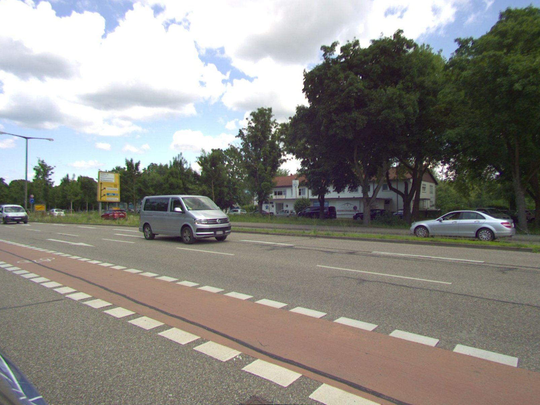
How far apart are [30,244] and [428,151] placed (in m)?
23.6

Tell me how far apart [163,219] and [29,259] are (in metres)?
5.08

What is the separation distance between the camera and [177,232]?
13.6 m

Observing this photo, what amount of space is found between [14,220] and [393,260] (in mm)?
36160

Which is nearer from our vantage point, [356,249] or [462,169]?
[356,249]

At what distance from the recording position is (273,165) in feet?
138

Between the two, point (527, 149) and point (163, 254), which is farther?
point (527, 149)

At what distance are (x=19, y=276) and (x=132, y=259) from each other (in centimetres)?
267

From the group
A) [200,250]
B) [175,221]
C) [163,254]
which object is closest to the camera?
[163,254]

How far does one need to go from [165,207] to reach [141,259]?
4.80 metres

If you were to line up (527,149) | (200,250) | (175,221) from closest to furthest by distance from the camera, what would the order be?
(200,250)
(175,221)
(527,149)

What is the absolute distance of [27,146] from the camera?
41985mm

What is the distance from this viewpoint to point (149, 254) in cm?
1061

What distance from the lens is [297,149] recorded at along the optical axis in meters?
33.1

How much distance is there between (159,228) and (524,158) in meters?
19.8

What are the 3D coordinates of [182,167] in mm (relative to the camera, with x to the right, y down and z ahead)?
(-15348, -5963, 59245)

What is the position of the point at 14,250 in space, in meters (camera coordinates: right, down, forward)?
(-9.18, 1.67, 12.23)

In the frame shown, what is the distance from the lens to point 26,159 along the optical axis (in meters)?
42.0

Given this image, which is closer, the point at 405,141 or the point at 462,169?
the point at 405,141

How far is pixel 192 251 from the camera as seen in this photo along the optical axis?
11.2 metres

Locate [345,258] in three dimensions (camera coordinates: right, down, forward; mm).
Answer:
(2122, 1505, 9382)

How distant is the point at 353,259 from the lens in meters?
9.18

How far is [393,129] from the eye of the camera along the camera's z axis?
75.7 feet
